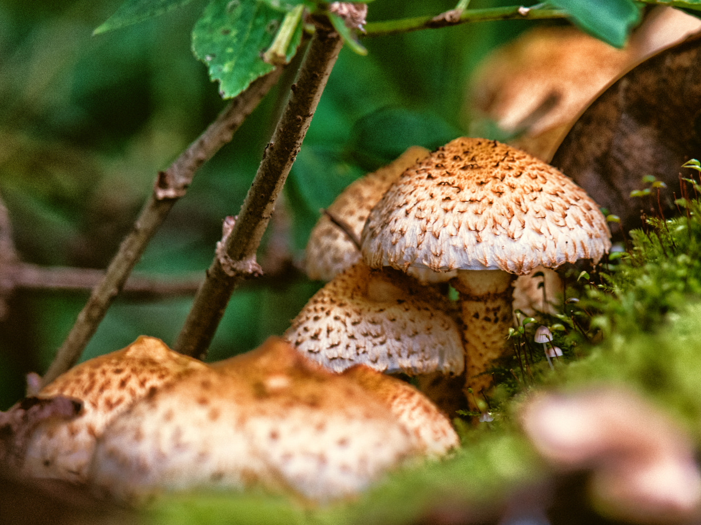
> Kindly provide the distance between the fallen leaf at pixel (695,104) and the blurred brown stick at pixel (156,218).
a. 0.082 m
b. 0.042 m
c. 0.315 m
d. 0.161 m
d
> what is distance between the thin branch at pixel (259,199) and the spot at (633,319)
a. 0.195 m
b. 0.094 m
c. 0.045 m
d. 0.022 m
b
> For the fallen leaf at pixel (695,104) and the thin branch at pixel (259,199), which is farther from the camera?
a. the thin branch
b. the fallen leaf
b
> How much farther off is the spot at (516,178) than the spot at (633,319)?
a. 0.019 m
b. 0.036 m
b
> Depth of the blurred brown stick at pixel (156,218) from the viewer?
a. 0.282 m
b. 0.161 m
a
